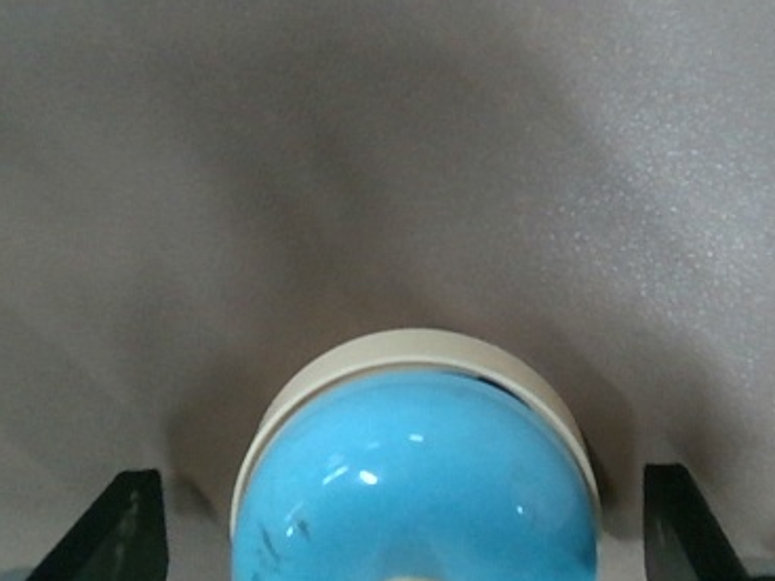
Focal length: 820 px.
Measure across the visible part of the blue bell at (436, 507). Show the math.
Real size ≈ 5.7 cm
Edges: (232, 507), (599, 507)
Apparent size = 599 - 232 = 367 px
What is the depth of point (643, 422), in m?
0.147
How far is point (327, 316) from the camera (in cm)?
14.4
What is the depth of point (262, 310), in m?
0.143
